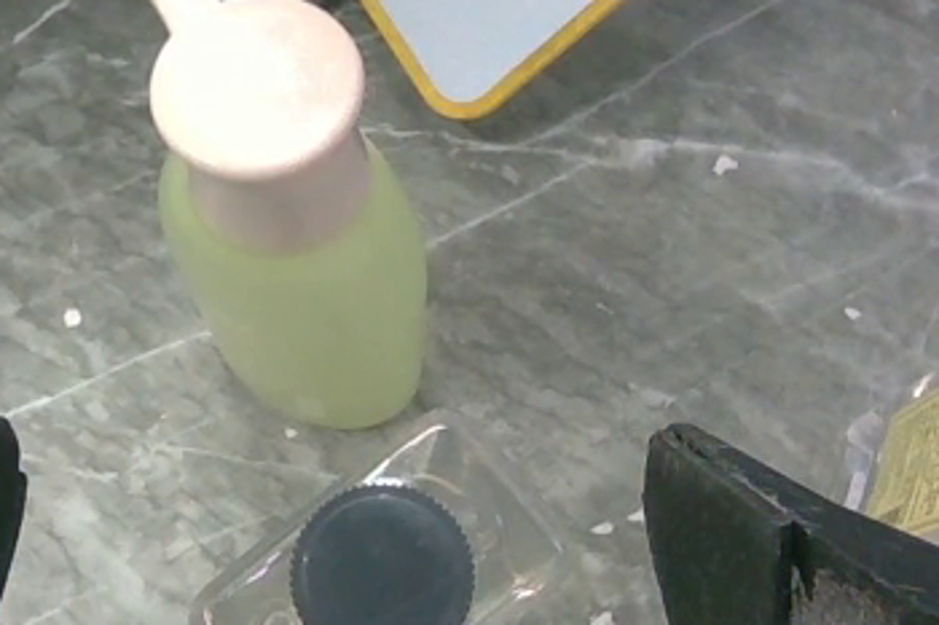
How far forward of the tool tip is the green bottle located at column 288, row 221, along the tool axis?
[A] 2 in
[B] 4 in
B
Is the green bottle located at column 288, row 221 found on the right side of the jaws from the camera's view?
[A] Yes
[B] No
B
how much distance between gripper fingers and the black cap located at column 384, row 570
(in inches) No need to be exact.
2 in.
